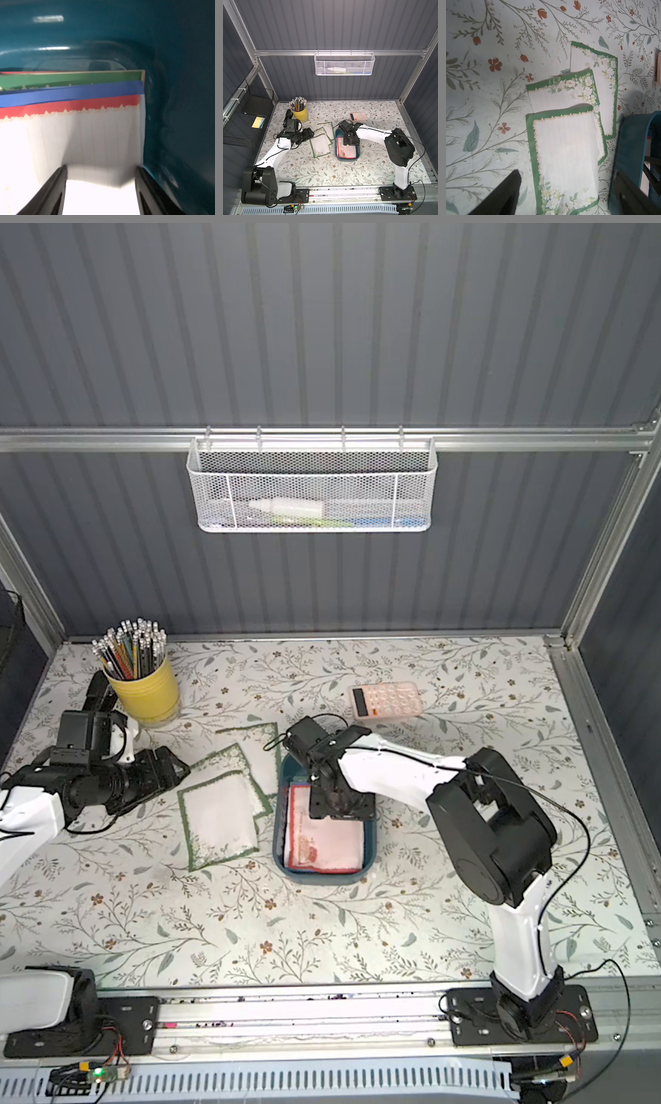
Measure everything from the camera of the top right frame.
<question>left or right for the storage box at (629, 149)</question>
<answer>right</answer>
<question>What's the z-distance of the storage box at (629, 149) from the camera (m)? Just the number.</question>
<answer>0.237</answer>
